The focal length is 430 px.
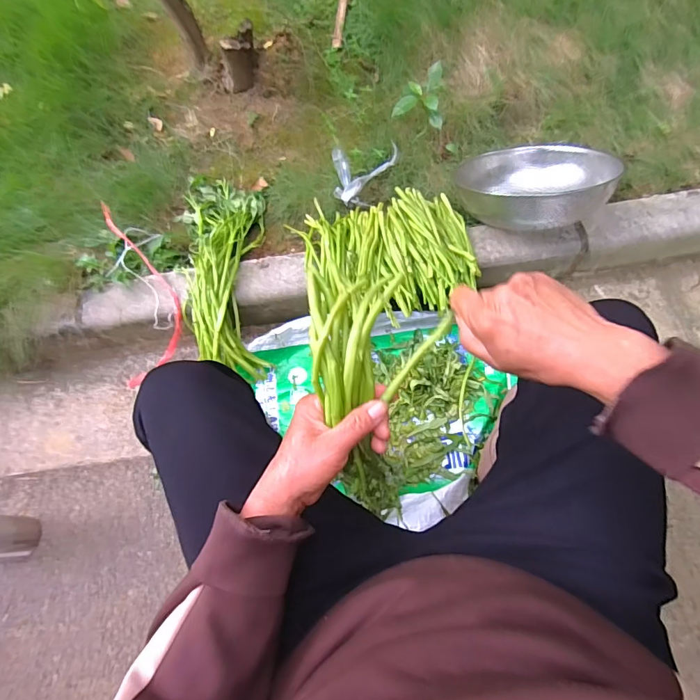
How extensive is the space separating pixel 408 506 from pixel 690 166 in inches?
40.12

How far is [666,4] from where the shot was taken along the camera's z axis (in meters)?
1.191

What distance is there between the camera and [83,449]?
2.983 ft

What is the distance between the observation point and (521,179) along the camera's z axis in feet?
3.131

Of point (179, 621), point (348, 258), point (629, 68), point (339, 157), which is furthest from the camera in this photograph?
point (629, 68)

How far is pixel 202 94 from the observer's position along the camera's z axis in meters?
1.212

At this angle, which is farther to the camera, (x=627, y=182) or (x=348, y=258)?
(x=627, y=182)

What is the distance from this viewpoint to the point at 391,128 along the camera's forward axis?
1.087 metres

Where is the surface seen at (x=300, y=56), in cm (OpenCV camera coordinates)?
(-14.6, -86.3, 126.1)

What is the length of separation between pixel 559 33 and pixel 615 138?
1.207 ft

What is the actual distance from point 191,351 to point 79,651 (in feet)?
1.959

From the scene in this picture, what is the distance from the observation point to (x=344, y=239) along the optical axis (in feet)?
2.864

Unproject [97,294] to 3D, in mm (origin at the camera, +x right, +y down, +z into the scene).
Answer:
(-528, -116, 897)

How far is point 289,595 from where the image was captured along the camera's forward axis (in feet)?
1.206

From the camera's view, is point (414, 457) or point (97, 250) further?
point (97, 250)

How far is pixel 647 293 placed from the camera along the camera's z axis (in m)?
0.978

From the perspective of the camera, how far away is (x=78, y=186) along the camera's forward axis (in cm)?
106.6

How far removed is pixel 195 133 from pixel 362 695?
1.284 meters

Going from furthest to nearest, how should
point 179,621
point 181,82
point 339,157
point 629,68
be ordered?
1. point 181,82
2. point 629,68
3. point 339,157
4. point 179,621

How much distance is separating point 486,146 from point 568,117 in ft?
0.809

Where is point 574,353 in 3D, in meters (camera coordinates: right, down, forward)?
(0.148, 0.002, 0.284)

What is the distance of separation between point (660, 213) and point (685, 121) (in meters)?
0.343

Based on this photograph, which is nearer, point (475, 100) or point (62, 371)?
point (62, 371)
